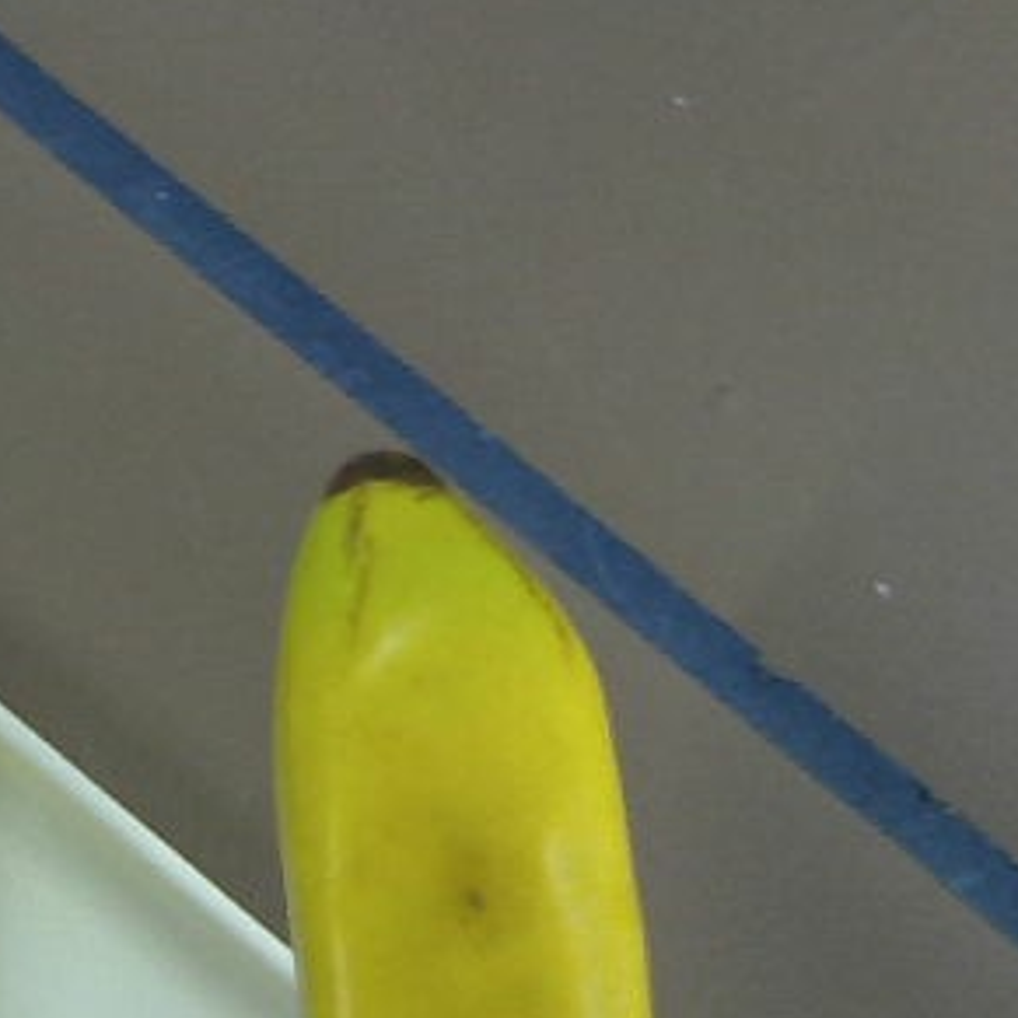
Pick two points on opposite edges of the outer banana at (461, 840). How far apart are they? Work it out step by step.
Real span ~ 3.3 cm
Edge pixels: (284, 863), (624, 820)
Span in the image = sqrt((624 - 284)**2 + (863 - 820)**2) = 343 px
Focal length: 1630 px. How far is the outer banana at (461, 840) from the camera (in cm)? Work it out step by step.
Distance = focal length * real span / span in the image = 1630 * 3.3 / 343 = 15.7 cm
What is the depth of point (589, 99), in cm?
26.2
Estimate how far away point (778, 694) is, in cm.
24.5
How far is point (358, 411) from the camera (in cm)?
24.8
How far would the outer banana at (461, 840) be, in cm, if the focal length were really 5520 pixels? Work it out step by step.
Distance = focal length * real span / span in the image = 5520 * 3.3 / 343 = 53.1 cm
